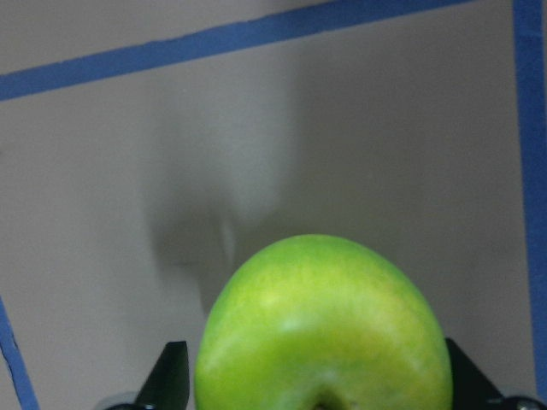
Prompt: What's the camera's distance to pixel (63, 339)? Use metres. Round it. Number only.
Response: 0.19

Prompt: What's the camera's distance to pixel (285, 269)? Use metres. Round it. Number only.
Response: 0.13

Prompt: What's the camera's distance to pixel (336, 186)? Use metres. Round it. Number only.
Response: 0.16

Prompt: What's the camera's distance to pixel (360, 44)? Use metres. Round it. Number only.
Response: 0.15

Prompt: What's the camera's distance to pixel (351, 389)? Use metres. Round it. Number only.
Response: 0.12

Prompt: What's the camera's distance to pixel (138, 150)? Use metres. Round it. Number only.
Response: 0.16

